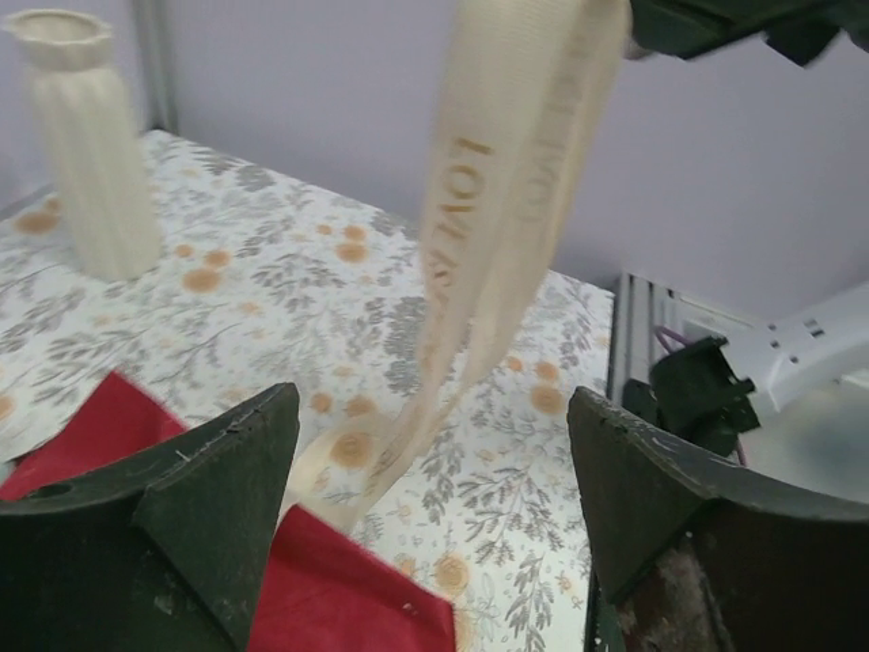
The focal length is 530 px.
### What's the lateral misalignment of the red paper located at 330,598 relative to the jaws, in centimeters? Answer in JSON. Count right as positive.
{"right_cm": -6.4}

